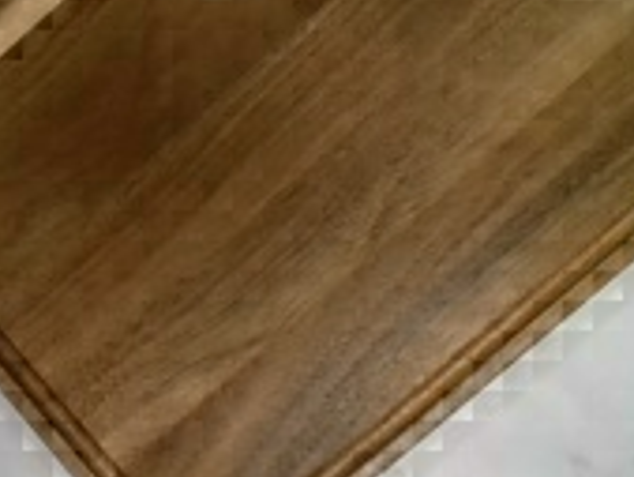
**What distance separates the spot at (437, 95) from the camera? I need it in m.**
0.457 meters

**Along the viewing direction, how far away is the dark walnut tray at (339, 197)? I need it in m.**
0.452 meters

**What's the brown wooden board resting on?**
It appears to be resting on a pale, whitish surface.

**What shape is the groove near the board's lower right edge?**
It's a long, straight line running parallel to the edge.

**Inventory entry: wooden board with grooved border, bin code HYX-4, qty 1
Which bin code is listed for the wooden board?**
The bin code is HYX-4.

**Camera-to-spot at (620, 238) range? I need it in m.**
0.458 meters

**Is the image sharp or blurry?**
It's blurry, with blocky compression artifacts along the edges.

